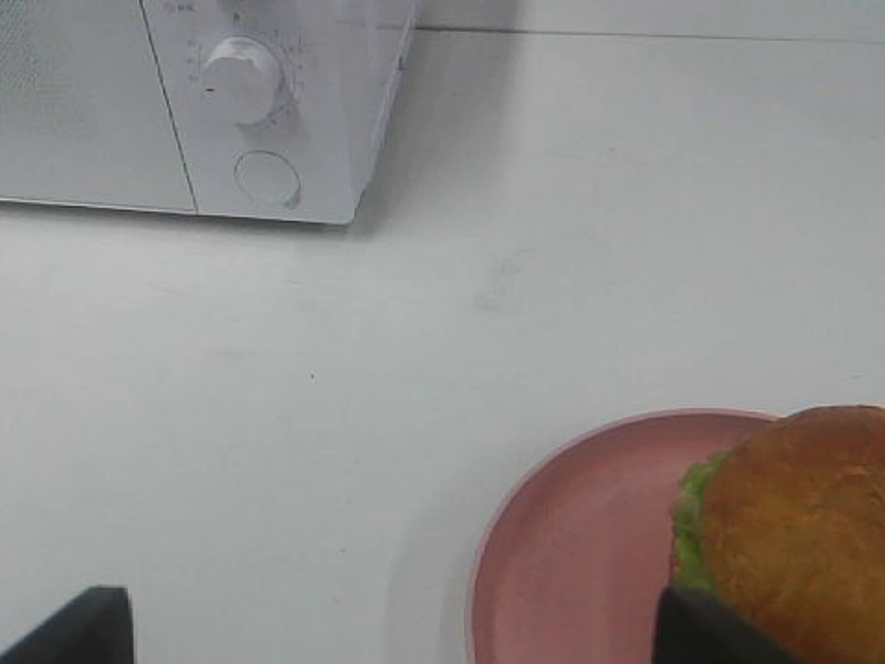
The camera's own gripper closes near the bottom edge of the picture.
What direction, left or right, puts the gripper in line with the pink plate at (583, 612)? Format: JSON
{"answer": "right"}
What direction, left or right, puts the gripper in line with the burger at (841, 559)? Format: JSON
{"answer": "right"}
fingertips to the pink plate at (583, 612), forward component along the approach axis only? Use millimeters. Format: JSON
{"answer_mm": 217}
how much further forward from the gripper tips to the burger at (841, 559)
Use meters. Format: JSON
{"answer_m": 0.127}
